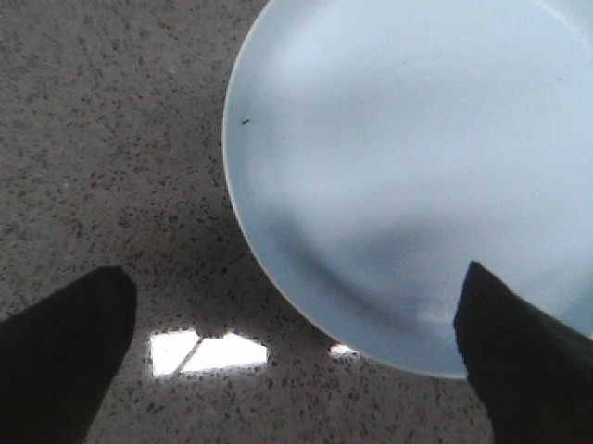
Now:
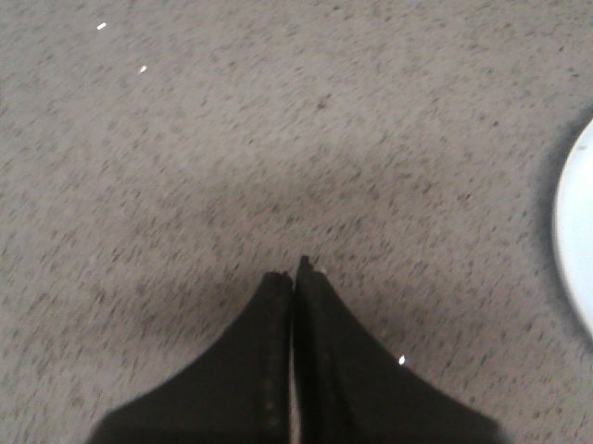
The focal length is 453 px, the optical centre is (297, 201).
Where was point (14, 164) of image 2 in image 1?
out of view
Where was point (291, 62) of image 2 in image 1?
out of view
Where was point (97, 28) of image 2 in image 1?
out of view
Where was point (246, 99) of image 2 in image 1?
out of view
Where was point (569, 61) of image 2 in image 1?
out of view
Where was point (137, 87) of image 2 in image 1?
out of view
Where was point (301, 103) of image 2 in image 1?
out of view
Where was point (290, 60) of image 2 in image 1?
out of view
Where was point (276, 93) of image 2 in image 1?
out of view
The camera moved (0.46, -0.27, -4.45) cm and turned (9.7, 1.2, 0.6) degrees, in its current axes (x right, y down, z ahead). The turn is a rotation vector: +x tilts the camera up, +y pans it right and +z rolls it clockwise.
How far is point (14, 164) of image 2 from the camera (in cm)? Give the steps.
Match in image 1: out of view, so can't triangulate
Estimated depth ≈ 25.1 cm
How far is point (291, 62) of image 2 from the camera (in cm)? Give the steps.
Match in image 1: out of view, so can't triangulate
Estimated depth ≈ 26.9 cm
